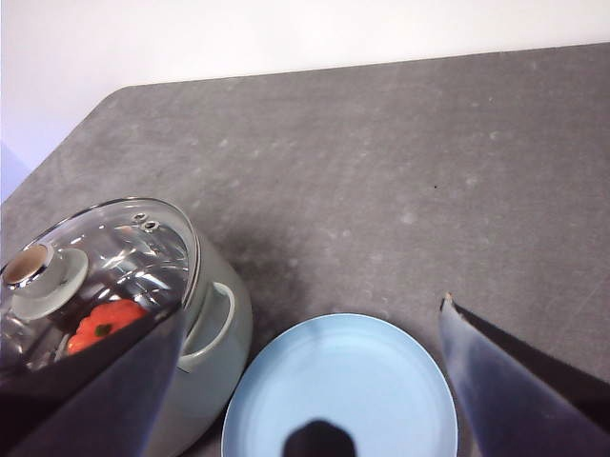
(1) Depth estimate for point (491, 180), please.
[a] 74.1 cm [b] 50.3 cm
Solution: [b] 50.3 cm
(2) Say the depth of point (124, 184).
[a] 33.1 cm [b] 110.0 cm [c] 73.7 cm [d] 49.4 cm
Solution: [c] 73.7 cm
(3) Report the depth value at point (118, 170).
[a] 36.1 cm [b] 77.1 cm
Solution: [b] 77.1 cm
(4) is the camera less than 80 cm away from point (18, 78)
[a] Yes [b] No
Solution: [b] No
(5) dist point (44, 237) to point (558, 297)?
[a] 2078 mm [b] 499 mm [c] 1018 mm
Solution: [b] 499 mm
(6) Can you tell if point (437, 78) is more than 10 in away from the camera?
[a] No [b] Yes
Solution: [b] Yes
